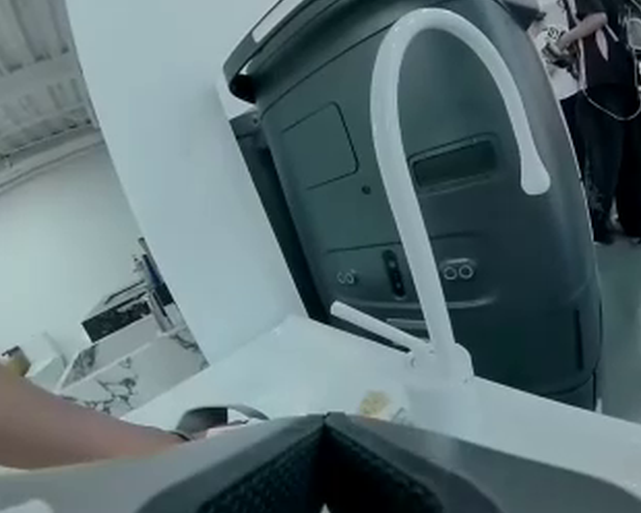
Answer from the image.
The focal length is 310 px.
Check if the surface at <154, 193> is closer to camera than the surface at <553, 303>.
no
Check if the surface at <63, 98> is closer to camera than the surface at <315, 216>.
no
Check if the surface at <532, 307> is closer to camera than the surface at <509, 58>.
no
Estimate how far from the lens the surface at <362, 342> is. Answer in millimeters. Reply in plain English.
The surface at <362, 342> sits about 451 mm away.
